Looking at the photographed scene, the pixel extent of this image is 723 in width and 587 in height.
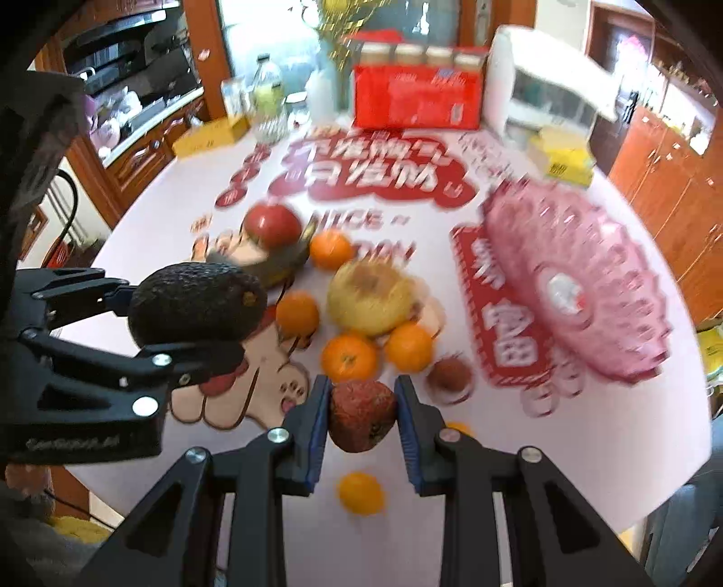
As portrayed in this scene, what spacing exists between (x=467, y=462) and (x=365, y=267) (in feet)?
0.57

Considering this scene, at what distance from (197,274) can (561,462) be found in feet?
0.99

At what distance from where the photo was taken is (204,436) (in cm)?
20.0

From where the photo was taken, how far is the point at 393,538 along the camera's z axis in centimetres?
15.7

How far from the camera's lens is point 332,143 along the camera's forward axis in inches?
18.09

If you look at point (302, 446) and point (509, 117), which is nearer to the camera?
point (302, 446)

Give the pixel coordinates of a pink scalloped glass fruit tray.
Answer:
(579, 279)

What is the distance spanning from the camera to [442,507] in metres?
0.17

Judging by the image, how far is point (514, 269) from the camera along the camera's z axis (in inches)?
10.80

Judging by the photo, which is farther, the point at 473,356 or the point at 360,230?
the point at 360,230

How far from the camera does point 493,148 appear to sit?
0.46 metres

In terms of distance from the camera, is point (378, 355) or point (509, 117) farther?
point (509, 117)

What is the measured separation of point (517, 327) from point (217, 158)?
2.066 ft

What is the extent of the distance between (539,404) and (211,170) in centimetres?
63.9

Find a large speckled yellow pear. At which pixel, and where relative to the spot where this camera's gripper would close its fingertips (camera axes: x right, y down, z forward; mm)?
(370, 296), offset (5, -47, 74)

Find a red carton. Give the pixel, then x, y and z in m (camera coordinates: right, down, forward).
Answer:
[416,101], at (0.108, -0.419, 0.430)

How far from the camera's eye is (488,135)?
1.633 feet

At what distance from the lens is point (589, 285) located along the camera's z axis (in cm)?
26.7

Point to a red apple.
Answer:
(273,224)

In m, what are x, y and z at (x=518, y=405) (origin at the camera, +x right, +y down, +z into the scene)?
(0.140, 0.085, 0.208)

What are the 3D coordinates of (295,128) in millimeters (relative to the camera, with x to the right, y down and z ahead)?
(-154, -417, 520)
